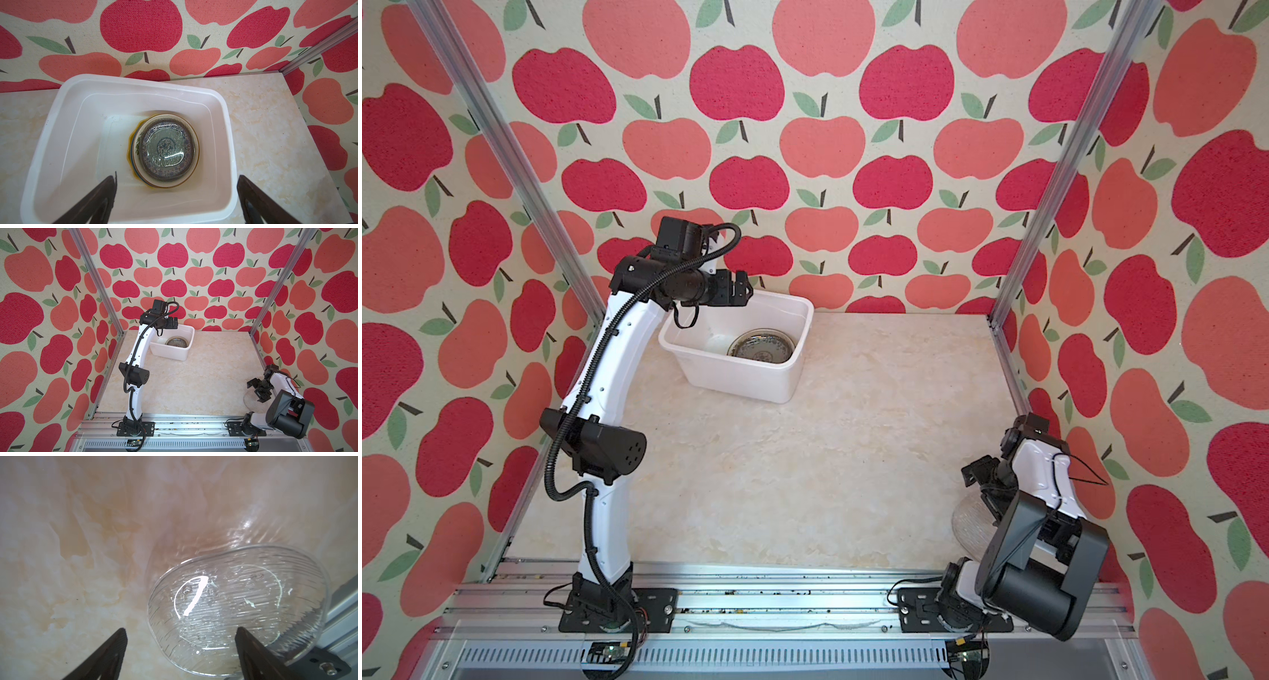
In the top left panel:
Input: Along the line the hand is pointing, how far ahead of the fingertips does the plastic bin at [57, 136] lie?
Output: about 112 mm
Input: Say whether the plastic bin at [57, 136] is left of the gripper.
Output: yes
